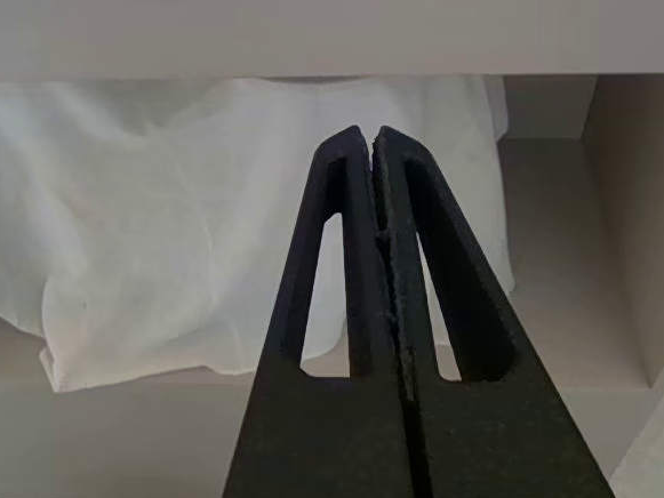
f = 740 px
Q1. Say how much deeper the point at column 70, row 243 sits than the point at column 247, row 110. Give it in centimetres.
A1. My estimate is 11.4 cm.

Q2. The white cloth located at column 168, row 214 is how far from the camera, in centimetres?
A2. Around 65.4 cm.

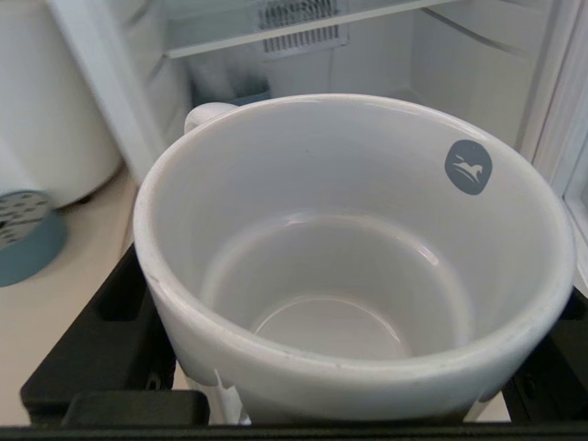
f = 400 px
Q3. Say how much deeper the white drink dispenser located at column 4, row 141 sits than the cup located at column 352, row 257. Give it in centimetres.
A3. My estimate is 32.1 cm.

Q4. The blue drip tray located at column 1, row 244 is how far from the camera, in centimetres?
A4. Around 43.6 cm.

